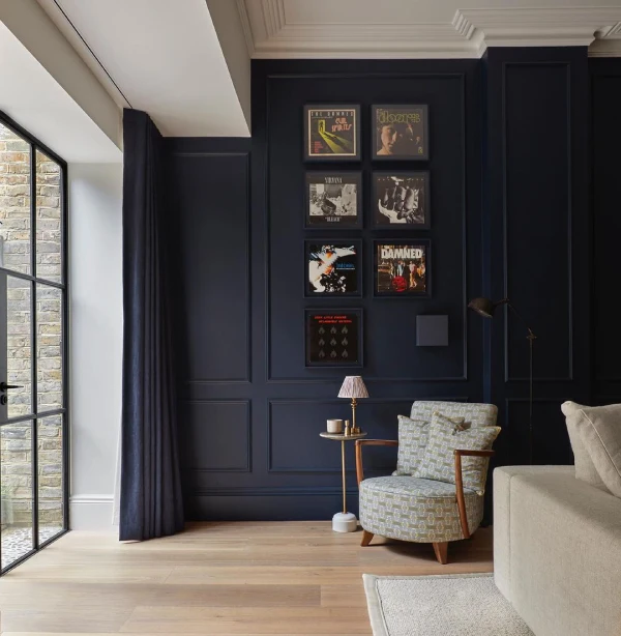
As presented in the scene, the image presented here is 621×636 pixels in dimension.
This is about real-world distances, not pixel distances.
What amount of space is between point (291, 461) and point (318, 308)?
1096 millimetres

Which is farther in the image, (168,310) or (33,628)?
(168,310)

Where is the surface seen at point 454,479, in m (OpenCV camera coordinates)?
(0.85, 0.94, 3.90)

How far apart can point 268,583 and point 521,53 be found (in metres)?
3.74

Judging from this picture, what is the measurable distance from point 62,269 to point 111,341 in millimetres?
576

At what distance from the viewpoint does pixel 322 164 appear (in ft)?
15.6

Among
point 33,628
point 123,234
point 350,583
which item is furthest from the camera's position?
point 123,234

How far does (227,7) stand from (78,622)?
3147 mm

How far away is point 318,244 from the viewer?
4.71 metres

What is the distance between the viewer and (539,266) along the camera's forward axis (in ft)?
14.8

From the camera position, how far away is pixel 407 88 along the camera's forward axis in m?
4.73

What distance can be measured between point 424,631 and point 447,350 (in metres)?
2.26

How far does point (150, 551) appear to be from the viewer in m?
3.96

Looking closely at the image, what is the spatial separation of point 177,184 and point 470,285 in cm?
220

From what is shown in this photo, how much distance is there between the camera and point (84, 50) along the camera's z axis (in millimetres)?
3436

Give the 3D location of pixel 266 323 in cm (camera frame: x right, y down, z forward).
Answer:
(-31, 4, 471)

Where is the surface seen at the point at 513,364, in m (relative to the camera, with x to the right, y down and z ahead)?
(1.38, 0.31, 4.50)

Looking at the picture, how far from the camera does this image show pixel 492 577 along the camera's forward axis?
3391 millimetres

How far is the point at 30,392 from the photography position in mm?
3951

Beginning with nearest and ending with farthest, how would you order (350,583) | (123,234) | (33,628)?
1. (33,628)
2. (350,583)
3. (123,234)

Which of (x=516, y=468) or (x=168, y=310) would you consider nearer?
(x=516, y=468)

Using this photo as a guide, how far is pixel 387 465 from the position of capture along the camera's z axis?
15.2ft

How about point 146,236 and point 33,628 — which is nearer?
point 33,628
